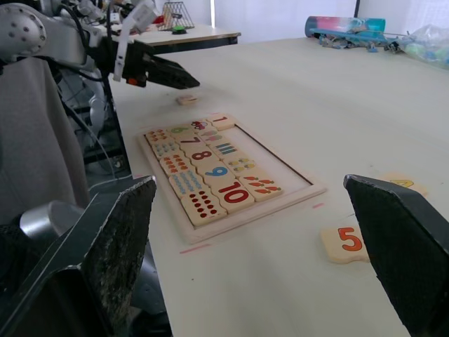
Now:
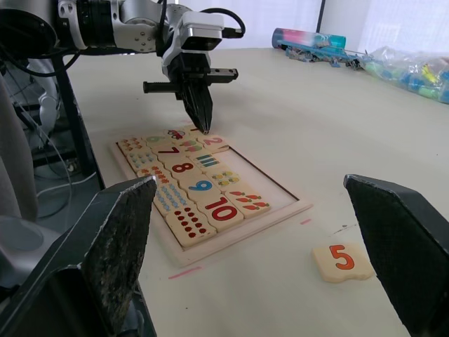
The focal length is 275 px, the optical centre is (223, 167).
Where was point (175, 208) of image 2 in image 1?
[191, 192]
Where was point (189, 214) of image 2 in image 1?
[202, 197]
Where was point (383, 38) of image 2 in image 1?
[431, 16]
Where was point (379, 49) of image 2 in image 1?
[422, 28]
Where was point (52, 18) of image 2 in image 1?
moved
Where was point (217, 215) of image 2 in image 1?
[229, 198]
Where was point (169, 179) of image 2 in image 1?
[188, 166]
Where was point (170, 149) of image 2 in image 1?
[192, 138]
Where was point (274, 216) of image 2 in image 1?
[286, 200]
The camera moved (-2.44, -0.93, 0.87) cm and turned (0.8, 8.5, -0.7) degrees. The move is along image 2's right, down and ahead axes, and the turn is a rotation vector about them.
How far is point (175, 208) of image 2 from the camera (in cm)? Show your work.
Same point in image 1: (191, 192)
Lens distortion: small
Without the rotation = (191, 192) rotated by (-0.8, -8.5, 0.7) degrees = (148, 196)
Shift in x = 148 - 175 = -27 px
Pixels from centre = 148 - 223 = -75 px
Depth = (focal length * move right - pixels from centre * move ahead) / shift = (275 * (-2.44) - (-75) * 0.87) / (-27) = (-671 - (-65.25)) / (-27) = -605.75 / (-27) = 22.4 cm
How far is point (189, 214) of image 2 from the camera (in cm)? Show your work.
Same point in image 1: (202, 197)
Lens distortion: small
Without the rotation = (202, 197) rotated by (-0.8, -8.5, 0.7) degrees = (160, 201)
Shift in x = 160 - 189 = -29 px
Pixels from centre = 160 - 223 = -63 px
Depth = (focal length * move right - pixels from centre * move ahead) / shift = (275 * (-2.44) - (-63) * 0.87) / (-29) = (-671 - (-54.81)) / (-29) = -616.19 / (-29) = 21.2 cm
